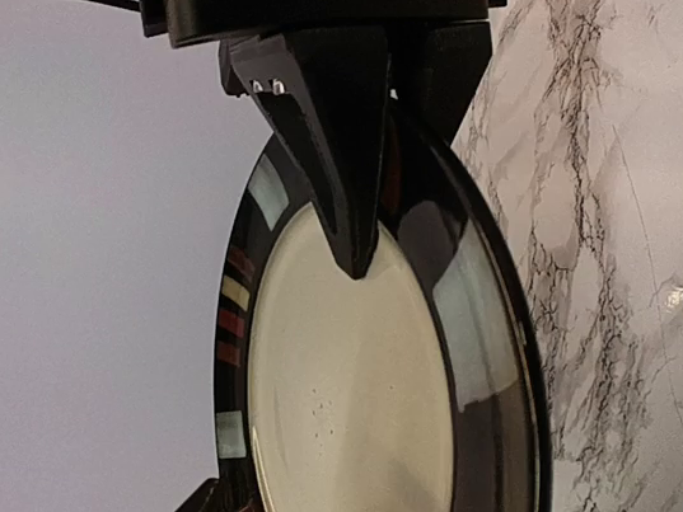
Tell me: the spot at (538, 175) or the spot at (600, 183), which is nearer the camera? spot at (600, 183)
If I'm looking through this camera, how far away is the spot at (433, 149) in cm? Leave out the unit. 9.1
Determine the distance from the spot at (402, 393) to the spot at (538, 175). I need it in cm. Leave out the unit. 24.9
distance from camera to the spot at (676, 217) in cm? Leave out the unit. 18.5
